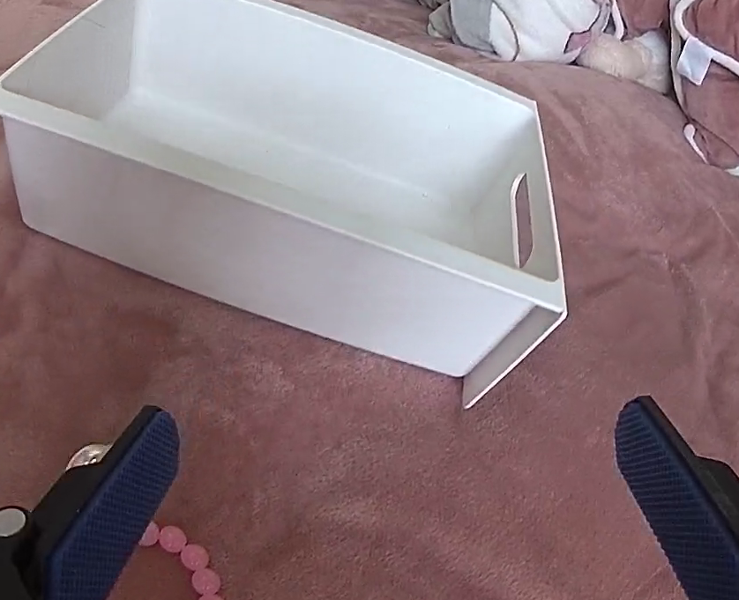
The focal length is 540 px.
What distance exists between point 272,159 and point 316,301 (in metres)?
0.148

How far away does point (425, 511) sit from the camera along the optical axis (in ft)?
0.802

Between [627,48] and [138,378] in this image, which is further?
[627,48]

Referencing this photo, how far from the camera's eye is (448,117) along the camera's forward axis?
1.152ft

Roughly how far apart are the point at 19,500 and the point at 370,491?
164mm

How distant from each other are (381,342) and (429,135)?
159 mm

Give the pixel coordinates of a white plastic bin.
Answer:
(259, 237)

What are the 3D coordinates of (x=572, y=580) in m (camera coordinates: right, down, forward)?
(0.095, 0.138, 0.224)

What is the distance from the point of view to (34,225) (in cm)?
26.7

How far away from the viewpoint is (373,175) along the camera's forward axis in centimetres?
39.4

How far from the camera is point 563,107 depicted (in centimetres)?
55.7

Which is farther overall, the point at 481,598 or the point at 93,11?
the point at 93,11

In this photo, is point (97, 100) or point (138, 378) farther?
point (97, 100)

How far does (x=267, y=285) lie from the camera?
0.270 m

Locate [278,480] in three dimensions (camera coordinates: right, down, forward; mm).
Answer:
(-43, 85, 241)

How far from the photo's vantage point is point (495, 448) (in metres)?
0.279

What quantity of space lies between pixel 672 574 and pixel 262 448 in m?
0.226

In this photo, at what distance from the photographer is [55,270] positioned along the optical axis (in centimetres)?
26.3
